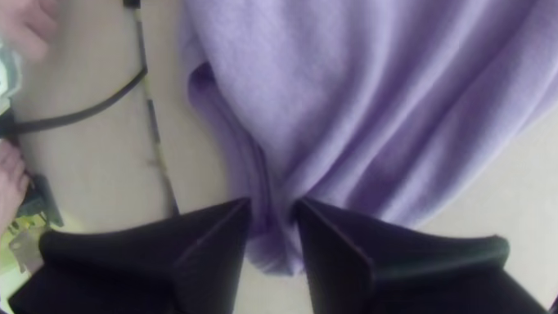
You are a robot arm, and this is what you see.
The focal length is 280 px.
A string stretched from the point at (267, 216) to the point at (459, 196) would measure 9 cm.
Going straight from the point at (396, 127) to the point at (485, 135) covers 4 cm.
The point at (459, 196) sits 11 cm from the camera.
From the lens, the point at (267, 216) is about 13 cm away.
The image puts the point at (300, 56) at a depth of 10 cm.
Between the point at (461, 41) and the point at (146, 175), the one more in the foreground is the point at (461, 41).
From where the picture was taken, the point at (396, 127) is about 10 cm away.
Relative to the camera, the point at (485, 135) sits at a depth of 9 cm.
